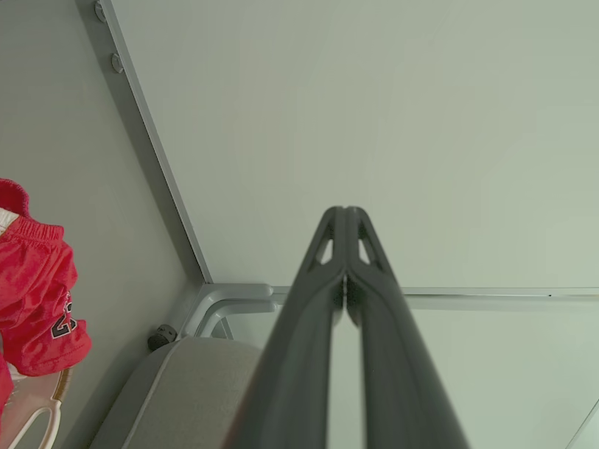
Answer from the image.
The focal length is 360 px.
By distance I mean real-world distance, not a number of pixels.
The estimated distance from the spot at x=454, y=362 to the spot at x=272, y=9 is 102.5 cm.
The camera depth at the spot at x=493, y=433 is 127.9 cm.
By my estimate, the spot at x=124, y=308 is 78.5 cm from the camera.
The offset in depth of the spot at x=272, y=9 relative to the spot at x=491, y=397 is -57.1 cm.
